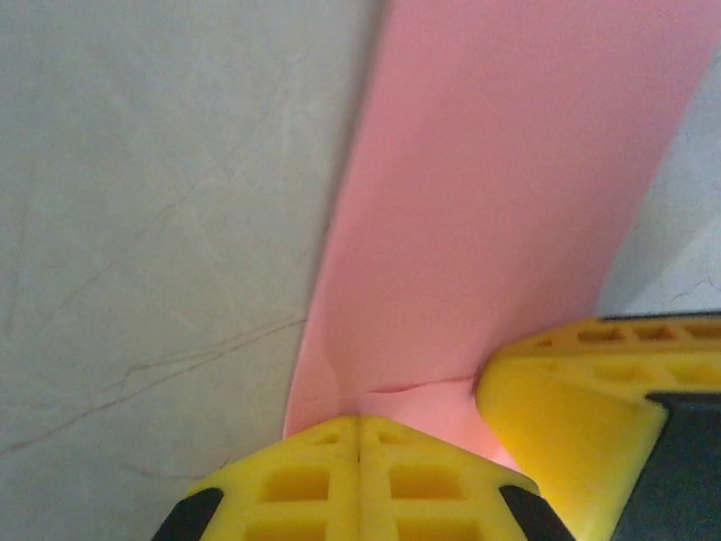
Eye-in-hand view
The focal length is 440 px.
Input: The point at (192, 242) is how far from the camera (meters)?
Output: Around 0.063 meters
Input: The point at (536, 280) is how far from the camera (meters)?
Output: Around 0.112 meters
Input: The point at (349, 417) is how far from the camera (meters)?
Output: Around 0.087 meters
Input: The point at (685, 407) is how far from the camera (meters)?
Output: Around 0.075 meters
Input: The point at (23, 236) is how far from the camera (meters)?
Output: Around 0.052 meters
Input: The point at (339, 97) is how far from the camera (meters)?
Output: Around 0.067 meters
